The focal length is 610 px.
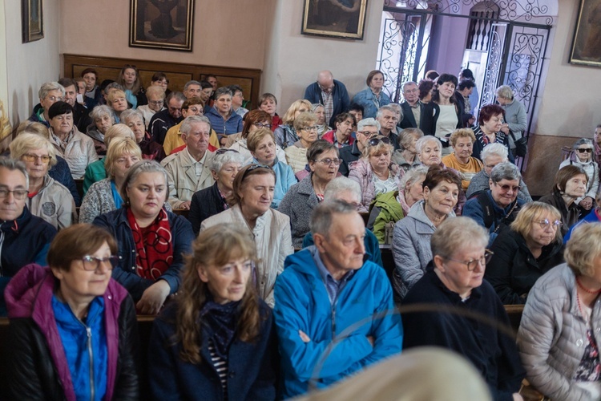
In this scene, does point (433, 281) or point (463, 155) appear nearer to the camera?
point (433, 281)

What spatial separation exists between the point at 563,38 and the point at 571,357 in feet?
26.7

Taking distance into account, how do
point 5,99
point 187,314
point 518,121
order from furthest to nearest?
point 518,121, point 5,99, point 187,314

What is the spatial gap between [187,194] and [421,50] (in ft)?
20.4

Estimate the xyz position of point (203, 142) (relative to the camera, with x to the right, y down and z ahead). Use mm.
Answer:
(-812, -488, 5164)

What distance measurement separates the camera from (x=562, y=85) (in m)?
9.84

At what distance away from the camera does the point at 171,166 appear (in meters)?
5.05

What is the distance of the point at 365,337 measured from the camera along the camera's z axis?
103 inches

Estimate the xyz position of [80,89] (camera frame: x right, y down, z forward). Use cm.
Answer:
(-306, -154, 855)

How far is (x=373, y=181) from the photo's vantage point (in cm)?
541

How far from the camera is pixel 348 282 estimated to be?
8.80 feet

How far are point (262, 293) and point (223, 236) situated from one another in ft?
3.40

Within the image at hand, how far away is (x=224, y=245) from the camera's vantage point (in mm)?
2336

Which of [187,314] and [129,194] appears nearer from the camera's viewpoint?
[187,314]

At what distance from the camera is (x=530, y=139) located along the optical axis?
1008cm

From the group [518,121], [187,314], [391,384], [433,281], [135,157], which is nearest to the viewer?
[391,384]

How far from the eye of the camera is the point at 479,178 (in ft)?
17.8

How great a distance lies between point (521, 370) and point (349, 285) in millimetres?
880

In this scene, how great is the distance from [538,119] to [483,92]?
1.09 metres

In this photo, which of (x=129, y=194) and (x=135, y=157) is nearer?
(x=129, y=194)

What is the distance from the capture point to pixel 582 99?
32.7 feet

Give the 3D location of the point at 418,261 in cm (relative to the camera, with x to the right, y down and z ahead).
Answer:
(71, 37, 367)

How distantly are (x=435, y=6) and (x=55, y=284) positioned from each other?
811 centimetres
